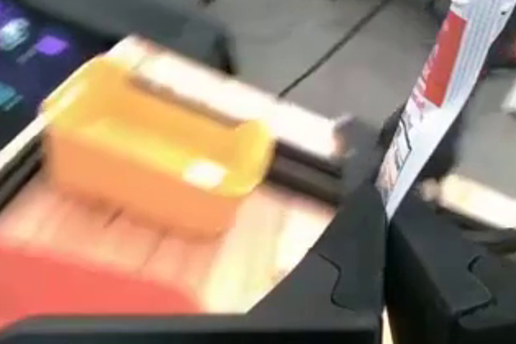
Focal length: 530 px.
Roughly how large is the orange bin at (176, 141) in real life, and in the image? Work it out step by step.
Actual size ≈ 19.6 cm
Edge pixels: (43, 106), (250, 192)
Apparent size = sqrt((250 - 43)^2 + (192 - 106)^2) = 224 px
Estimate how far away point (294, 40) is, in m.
3.070
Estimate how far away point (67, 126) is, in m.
0.451
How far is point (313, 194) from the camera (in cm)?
64.3
